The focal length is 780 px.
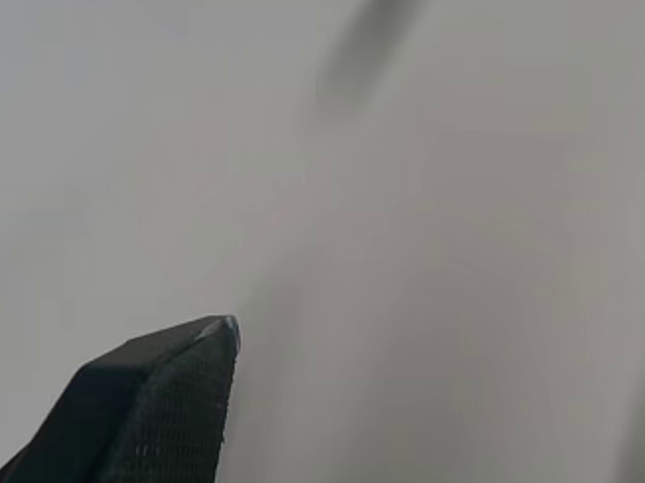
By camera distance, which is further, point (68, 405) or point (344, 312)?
point (344, 312)

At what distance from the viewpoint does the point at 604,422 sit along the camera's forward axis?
0.132 m

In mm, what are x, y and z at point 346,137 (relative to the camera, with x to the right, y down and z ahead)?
(5, -23, 170)

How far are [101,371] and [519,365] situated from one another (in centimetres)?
8.3

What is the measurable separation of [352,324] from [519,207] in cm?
4.4

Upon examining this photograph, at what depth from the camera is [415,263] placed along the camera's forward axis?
15.1cm

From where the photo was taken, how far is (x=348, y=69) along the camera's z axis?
182 mm

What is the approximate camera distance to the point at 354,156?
0.549ft

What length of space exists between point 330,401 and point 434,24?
100 millimetres

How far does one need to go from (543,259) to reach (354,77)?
0.203 feet

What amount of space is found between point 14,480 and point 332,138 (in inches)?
4.52

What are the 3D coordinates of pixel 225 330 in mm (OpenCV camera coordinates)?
(-12, 11, 100)

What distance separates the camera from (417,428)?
13.3 centimetres

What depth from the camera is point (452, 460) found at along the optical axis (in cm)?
13.0

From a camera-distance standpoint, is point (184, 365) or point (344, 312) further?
point (344, 312)

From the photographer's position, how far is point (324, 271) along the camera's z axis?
5.96 inches

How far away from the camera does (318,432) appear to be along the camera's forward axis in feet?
0.433

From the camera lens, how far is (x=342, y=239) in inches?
6.11

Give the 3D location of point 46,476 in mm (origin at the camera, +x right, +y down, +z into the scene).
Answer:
(-22, 19, 67)

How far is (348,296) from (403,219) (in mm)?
21
